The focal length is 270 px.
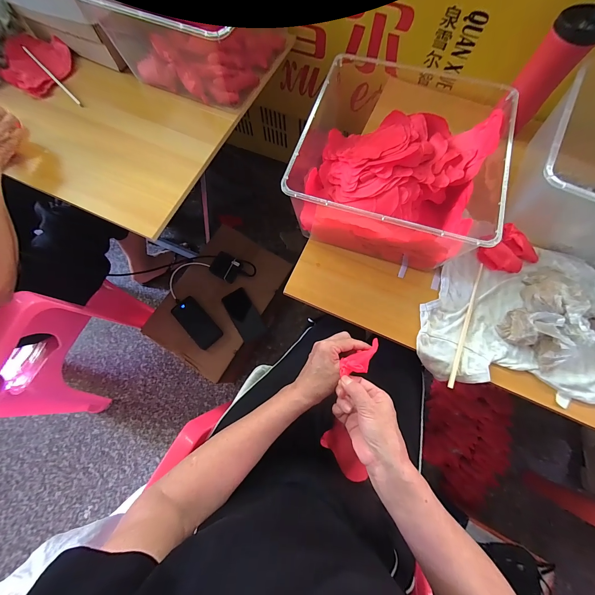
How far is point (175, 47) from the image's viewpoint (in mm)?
542

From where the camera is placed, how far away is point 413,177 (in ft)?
1.51

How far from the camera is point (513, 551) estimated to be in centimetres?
57.5

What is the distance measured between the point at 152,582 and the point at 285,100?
115.2cm

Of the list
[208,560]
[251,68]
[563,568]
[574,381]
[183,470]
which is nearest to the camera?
[208,560]

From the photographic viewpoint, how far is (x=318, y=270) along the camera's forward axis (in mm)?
489

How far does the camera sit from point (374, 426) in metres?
0.33

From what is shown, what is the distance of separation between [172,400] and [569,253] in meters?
1.09

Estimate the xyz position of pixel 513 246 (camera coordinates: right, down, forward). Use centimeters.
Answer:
(37.9, -9.0, 46.9)

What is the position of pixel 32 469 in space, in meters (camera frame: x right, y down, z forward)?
(-0.845, 0.548, 0.854)

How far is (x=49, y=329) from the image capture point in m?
0.56

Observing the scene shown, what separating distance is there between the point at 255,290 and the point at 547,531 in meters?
1.10

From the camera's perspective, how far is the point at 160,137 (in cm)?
56.5

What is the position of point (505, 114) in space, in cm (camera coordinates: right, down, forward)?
(32.4, -28.6, 41.7)

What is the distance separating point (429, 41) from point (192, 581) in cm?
91.0

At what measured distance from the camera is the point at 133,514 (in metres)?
0.28

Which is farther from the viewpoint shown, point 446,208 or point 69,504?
point 69,504

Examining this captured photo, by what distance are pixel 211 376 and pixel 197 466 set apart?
0.43 metres

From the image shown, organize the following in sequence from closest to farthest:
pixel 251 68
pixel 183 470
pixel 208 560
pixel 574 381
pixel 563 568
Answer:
pixel 208 560
pixel 183 470
pixel 574 381
pixel 251 68
pixel 563 568

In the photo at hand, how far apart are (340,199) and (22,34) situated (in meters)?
0.90

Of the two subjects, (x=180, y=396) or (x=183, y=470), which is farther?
(x=180, y=396)

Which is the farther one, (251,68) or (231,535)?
(251,68)

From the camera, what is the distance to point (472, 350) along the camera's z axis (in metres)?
0.44
